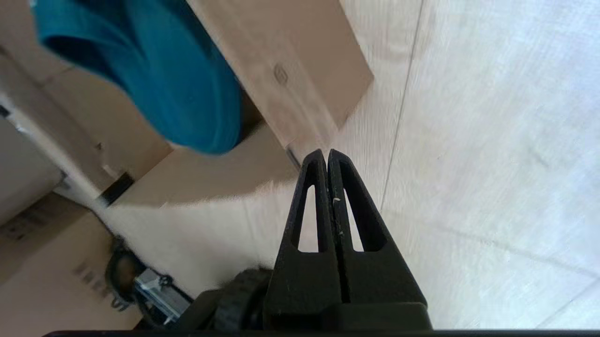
Question: what is distance of the shoe at (188, 94) to the camera
Round it.
Answer: about 26 cm

Question: Tell me the distance from the viewpoint to the surface at (419, 234). Round it.
Answer: about 34 cm

Question: camera to the surface at (461, 174) distance pls
Round it.
Answer: about 27 cm

Question: Determine whether the surface at (495, 157) is positioned at a distance of less than 16 cm from the camera. Reply YES or NO.
Answer: NO

Question: does the surface at (528, 161) sit closer to the lens than the surface at (177, 237) does
Reply YES or NO.
Answer: YES

